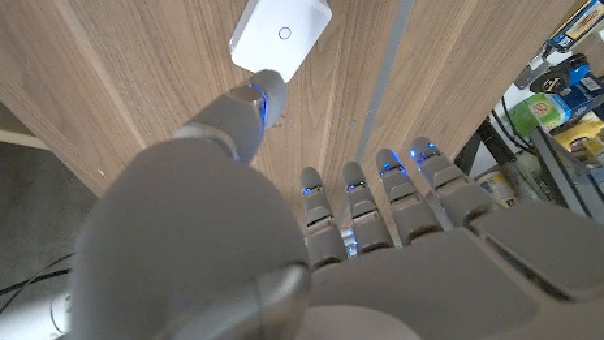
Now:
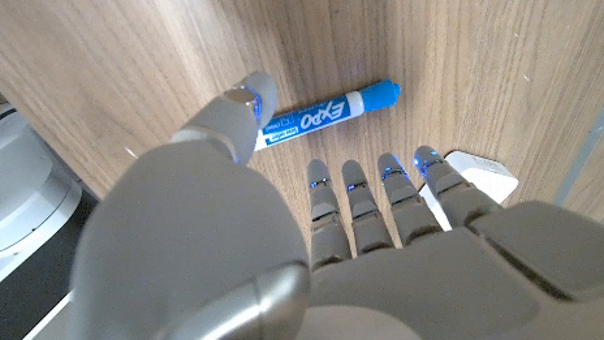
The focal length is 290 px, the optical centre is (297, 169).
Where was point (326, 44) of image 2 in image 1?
out of view
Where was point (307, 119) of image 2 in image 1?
out of view
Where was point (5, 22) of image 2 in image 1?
out of view
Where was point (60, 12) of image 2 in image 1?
out of view
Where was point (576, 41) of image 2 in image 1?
out of view
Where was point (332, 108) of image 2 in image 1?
out of view
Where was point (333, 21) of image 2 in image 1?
out of view
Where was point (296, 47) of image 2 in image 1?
out of view
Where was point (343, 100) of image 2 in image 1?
out of view
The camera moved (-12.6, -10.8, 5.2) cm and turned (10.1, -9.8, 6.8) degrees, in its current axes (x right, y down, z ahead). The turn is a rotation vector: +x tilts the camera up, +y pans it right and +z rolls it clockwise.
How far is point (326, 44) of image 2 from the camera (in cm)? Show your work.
Match in image 1: out of view, so can't triangulate
Estimated depth ~ 19.1 cm
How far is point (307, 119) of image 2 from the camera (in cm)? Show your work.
Match in image 1: out of view, so can't triangulate
Estimated depth ~ 20.5 cm
